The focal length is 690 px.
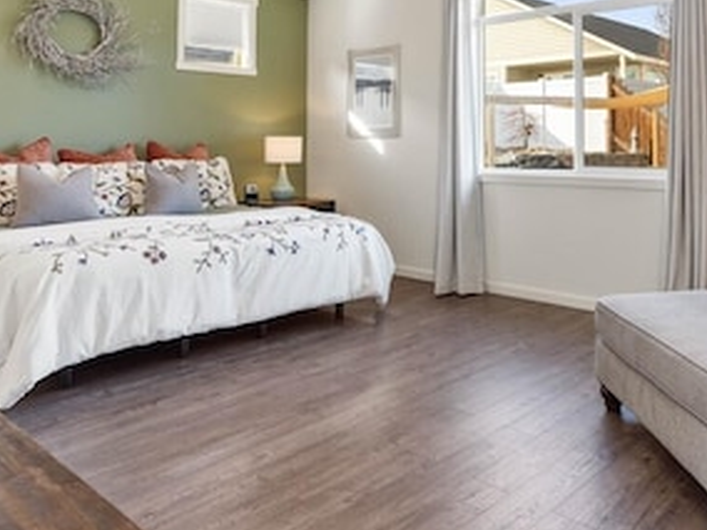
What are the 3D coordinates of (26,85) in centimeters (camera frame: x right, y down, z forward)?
(-212, -125, 514)

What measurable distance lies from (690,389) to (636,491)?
43 centimetres

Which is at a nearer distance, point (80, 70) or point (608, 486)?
point (608, 486)

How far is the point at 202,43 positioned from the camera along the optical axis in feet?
19.3

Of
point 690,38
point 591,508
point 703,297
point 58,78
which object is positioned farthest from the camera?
point 58,78

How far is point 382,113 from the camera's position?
5.78m

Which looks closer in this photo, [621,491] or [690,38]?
[621,491]

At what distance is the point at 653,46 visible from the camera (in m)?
3.87

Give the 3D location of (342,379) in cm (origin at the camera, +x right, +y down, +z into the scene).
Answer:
(-1, 52, 344)

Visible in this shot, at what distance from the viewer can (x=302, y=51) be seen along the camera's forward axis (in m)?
6.47

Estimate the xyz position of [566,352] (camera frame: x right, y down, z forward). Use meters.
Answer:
(1.14, 0.47, 3.59)

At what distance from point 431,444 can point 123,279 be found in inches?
66.2

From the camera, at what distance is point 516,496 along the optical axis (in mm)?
2255

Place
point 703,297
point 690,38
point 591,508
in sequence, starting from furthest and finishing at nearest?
point 690,38 → point 703,297 → point 591,508

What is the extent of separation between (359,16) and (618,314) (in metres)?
4.18

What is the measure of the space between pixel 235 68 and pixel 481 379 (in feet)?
12.8

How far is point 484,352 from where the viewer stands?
3702mm

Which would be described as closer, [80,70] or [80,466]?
[80,466]

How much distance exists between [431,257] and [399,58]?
1640 mm

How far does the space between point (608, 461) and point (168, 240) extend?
2.42 metres

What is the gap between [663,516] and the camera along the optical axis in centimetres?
205

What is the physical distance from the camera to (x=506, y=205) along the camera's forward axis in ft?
16.0

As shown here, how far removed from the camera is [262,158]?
6340 millimetres
